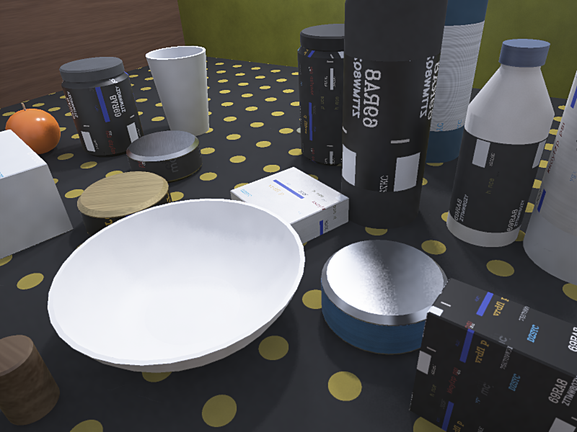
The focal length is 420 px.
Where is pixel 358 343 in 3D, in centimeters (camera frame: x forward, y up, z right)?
(27.0, -8.2, 4.5)

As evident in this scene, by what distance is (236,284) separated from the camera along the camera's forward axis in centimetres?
32.9

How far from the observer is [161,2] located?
38.57 inches

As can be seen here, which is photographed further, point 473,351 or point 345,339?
point 345,339

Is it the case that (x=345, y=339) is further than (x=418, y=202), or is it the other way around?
(x=418, y=202)

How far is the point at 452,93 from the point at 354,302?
0.972ft

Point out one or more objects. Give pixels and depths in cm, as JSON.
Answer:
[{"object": "cup", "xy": [182, 86], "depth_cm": 55.7}, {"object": "box", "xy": [297, 201], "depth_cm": 38.4}, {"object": "cylinder", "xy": [24, 381], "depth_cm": 23.0}, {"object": "can", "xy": [380, 295], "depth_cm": 26.8}]

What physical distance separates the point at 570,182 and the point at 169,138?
410 mm

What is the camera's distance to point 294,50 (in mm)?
893

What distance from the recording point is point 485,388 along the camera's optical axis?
19.6 cm

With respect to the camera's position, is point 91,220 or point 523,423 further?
point 91,220

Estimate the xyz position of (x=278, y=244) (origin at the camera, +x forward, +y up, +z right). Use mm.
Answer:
(324, -22, -8)

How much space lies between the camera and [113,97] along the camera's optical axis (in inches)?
20.50

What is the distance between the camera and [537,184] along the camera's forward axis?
442 mm

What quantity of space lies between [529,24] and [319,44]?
16.15 inches

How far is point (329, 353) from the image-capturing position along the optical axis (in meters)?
0.275

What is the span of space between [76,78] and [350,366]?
45.5 cm

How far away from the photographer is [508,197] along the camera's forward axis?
1.088 ft
